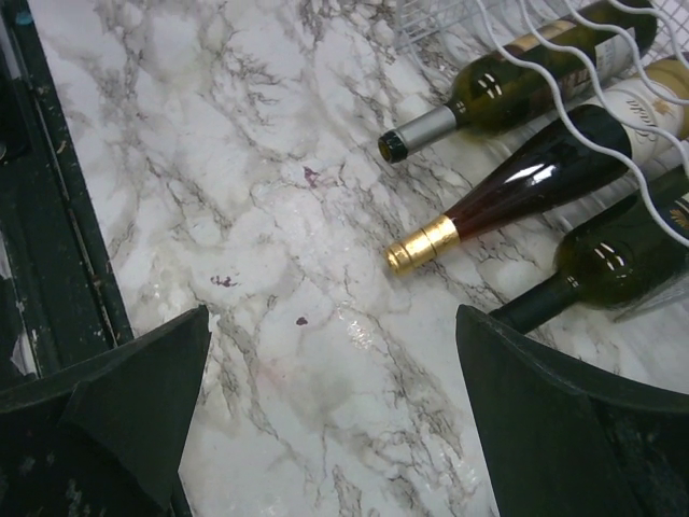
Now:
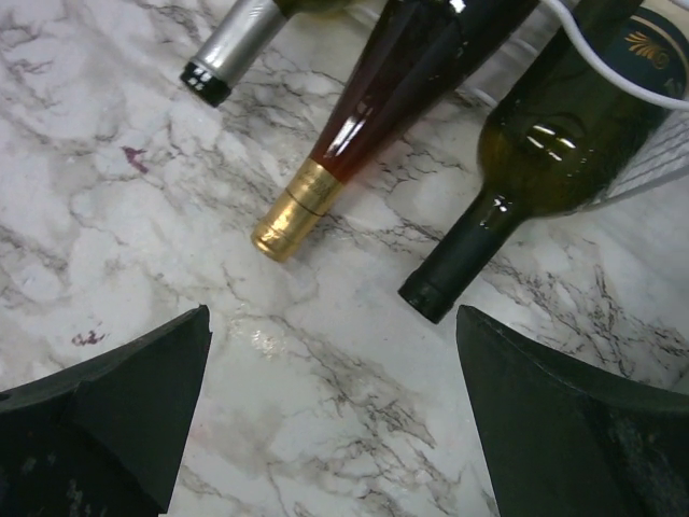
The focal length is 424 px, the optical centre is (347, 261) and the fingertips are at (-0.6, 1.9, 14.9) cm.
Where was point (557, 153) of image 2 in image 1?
[612, 265]
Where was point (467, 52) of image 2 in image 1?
[563, 191]
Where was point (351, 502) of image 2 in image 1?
[381, 480]
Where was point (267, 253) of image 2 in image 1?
[390, 266]
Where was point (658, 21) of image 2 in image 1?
out of view
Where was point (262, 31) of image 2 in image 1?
[440, 132]
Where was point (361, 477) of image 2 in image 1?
[395, 462]
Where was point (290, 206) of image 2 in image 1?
[421, 238]
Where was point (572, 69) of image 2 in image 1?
[629, 222]
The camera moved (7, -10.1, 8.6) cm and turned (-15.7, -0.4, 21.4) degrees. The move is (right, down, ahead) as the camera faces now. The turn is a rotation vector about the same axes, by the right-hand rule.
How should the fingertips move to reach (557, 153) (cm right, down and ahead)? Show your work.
Same point in image 1: (612, 265)
Lens distortion: small
With the camera's turn undone = (612, 265) rotated by (15.7, 0.4, -21.4) degrees = (594, 41)
Disparity in y = 41 - 153 = -112 px
Pixels from centre = 41 - 261 = -220 px
Depth = (focal length * move down - pixels from centre * move ahead) / disparity = (424 * (-10.1) - (-220) * 8.6) / (-112) = (-4282.4 - (-1892)) / (-112) = -2390.4 / (-112) = 21.3 cm
Right of the camera = (x - centre x) * depth / focal length = (557 - 347) * 21.3 / 424 = 10.5 cm
Down from the camera = (y - centre y) * depth / focal length = (153 - 261) * 21.3 / 424 = -5.4 cm
From the fingertips = (right, down, depth) - fingertips = (10.5, -5.4, 21.3) - (-0.6, 1.9, 14.9) = (11.1, -7.3, 6.4) cm
Between the fingers? no
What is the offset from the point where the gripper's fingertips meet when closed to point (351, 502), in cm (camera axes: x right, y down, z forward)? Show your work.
Same point in image 1: (381, 480)
Lens distortion: small
With the camera's turn undone = (381, 480) rotated by (15.7, 0.4, -21.4) degrees = (431, 326)
Disparity in y = 326 - 502 = -176 px
Pixels from centre = 326 - 261 = 65 px
Depth = (focal length * move down - pixels from centre * move ahead) / disparity = (424 * (-10.1) - 65 * 8.6) / (-176) = (-4282.4 - 559) / (-176) = -4841.4 / (-176) = 27.5 cm
Right of the camera ~ 0.2 cm
Down from the camera ~ 15.8 cm
From the fingertips = (right, down, depth) - fingertips = (0.2, 15.8, 27.5) - (-0.6, 1.9, 14.9) = (0.8, 13.9, 12.6) cm
Between the fingers? no
